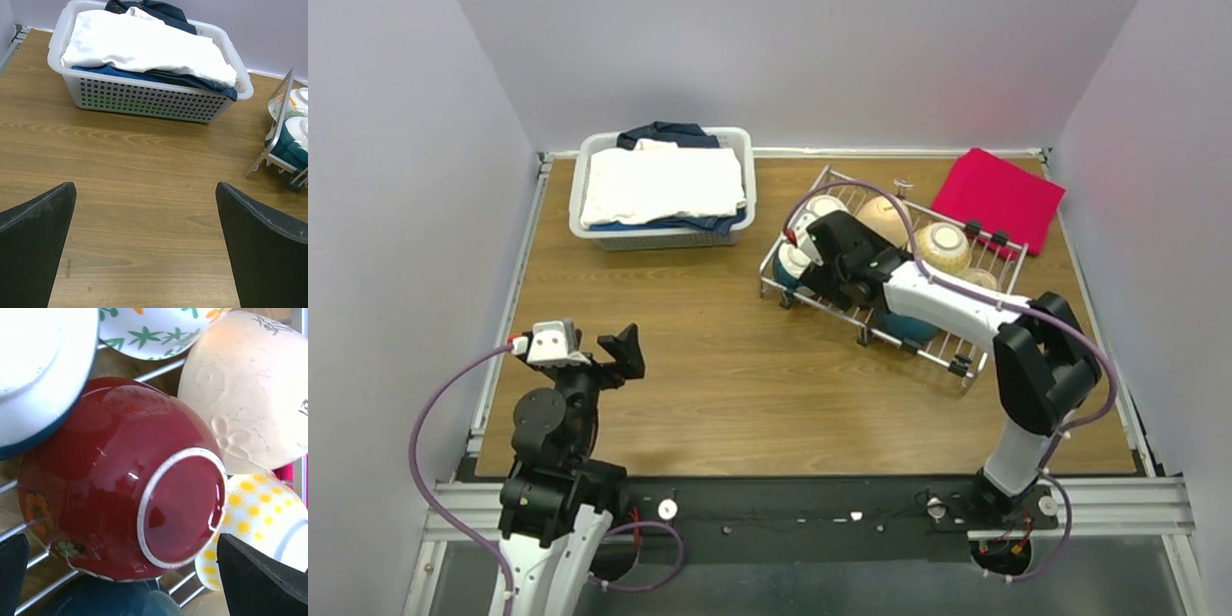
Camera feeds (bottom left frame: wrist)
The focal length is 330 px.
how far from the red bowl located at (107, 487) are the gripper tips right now 2.7 cm.
